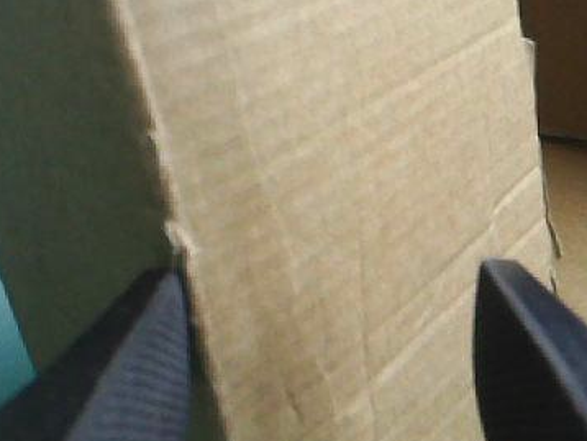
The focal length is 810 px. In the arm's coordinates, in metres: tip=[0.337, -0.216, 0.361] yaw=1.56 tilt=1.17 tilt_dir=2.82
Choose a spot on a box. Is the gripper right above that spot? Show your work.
Box: pixel (210, 23)
Going straight down, the gripper lands at: (274, 363)
Gap right in the image ≈ -0.030 m
Gap up in the image ≈ 0.034 m
Image right, in the arm's axes = (cos(yaw), sin(yaw)) = (cos(1.56), sin(1.56)) = (0.011, 1.000)
Image up, in the arm's axes = (-sin(yaw), cos(yaw)) = (-1.000, 0.011)
Move = gap right × image right + gap up × image up = -0.030 × (0.011, 1.000) + 0.034 × (-1.000, 0.011) = (-0.034, -0.030) m
Target = tip + move = (0.337, -0.216) + (-0.034, -0.030) = (0.303, -0.246) m
Distance to move = √((-0.034)² + (-0.030)²) = 0.045 m
Lined up (within 0.02 m)? 0.045 ≥ 0.02, so no
